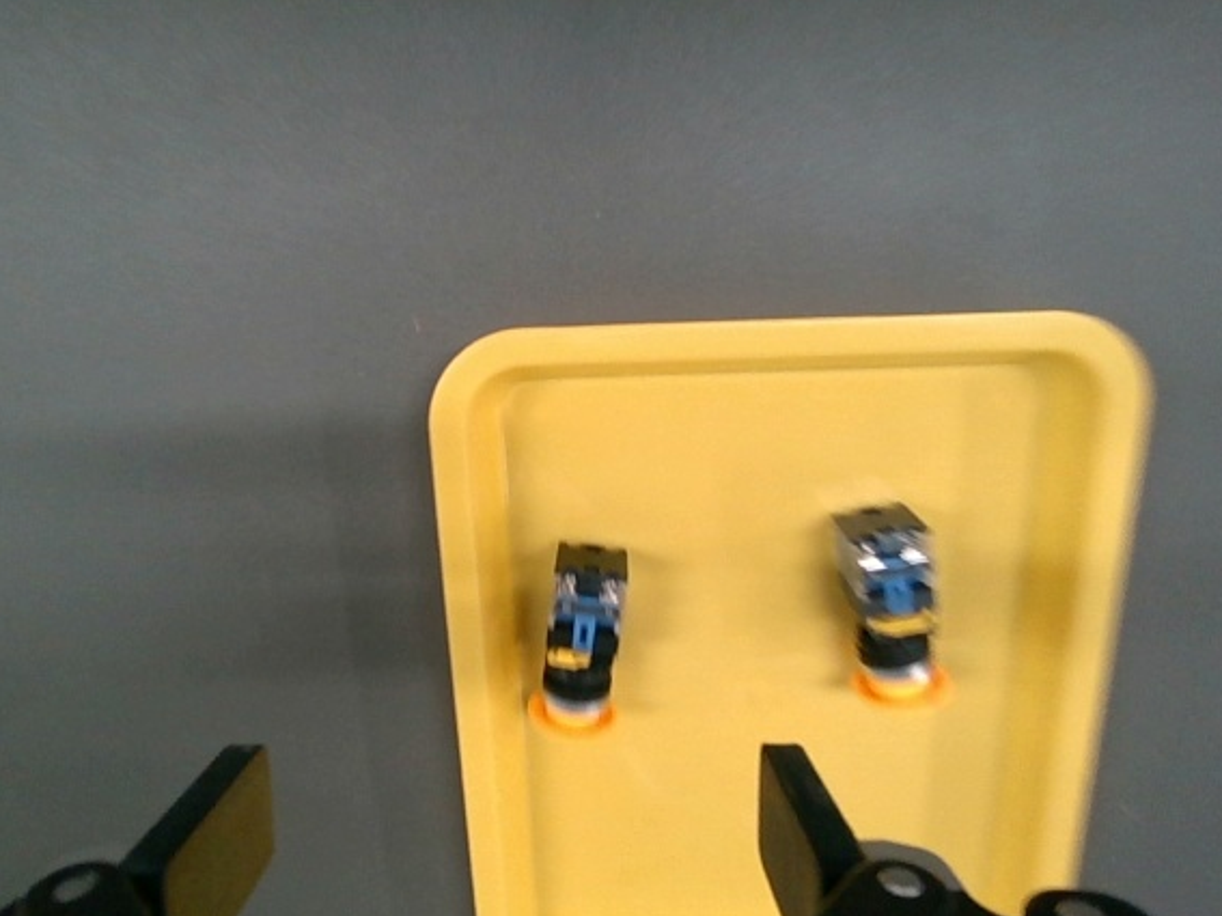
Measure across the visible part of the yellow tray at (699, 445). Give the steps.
True span ≈ 26.9 cm
Edges: (452, 666), (1114, 642)
Span in the image = √((1114 - 452)² + (666 - 642)²) = 662 px
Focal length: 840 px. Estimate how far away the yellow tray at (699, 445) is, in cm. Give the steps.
Distance from the camera = focal length · true span / span in the image = 840 · 26.9 / 662 = 34.1 cm
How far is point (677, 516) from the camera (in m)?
0.355
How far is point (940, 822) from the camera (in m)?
0.392
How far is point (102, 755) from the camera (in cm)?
40.9
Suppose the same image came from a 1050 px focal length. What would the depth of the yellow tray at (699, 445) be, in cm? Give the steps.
Distance from the camera = focal length · true span / span in the image = 1050 · 26.9 / 662 = 42.7 cm
